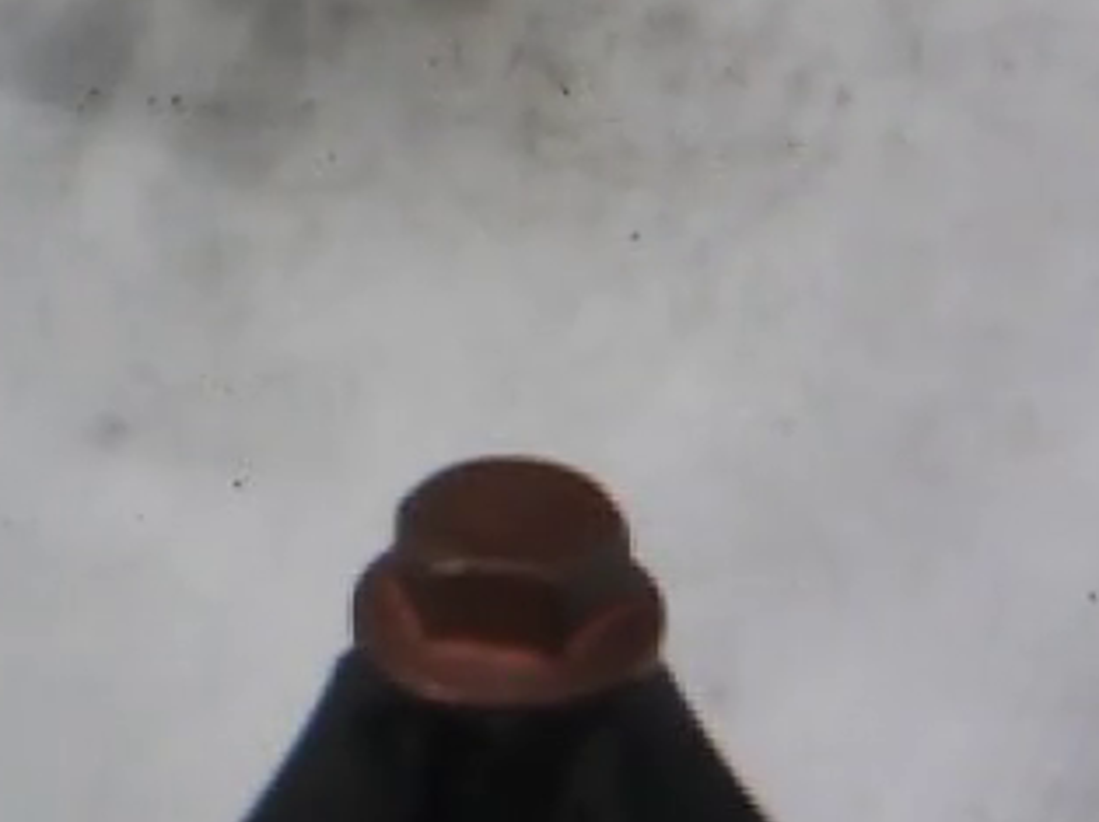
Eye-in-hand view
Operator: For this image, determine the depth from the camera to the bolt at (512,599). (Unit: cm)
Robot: Estimated at 10.3 cm.
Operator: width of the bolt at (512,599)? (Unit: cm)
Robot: That'd be about 1.8 cm.
